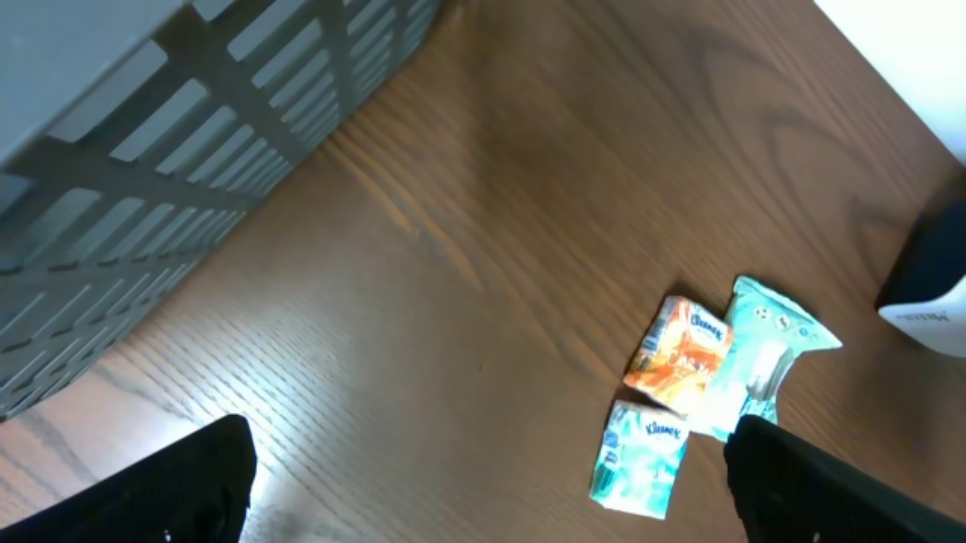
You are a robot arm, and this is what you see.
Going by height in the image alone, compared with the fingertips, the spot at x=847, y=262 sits higher.
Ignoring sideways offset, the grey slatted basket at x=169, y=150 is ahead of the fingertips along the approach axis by 7.3 centimetres.
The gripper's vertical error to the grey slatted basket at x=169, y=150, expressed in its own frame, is 4.2 centimetres up.
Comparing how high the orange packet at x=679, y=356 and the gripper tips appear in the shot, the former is higher.
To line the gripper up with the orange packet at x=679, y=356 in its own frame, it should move 13.5 centimetres to the right and 13.1 centimetres down.
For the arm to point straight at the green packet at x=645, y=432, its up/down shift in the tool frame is 17.6 centimetres down.
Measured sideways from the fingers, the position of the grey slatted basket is 9.2 centimetres to the left.
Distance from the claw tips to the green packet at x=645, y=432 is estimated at 27.8 centimetres.
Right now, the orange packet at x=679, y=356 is 28.2 centimetres from the gripper tips.
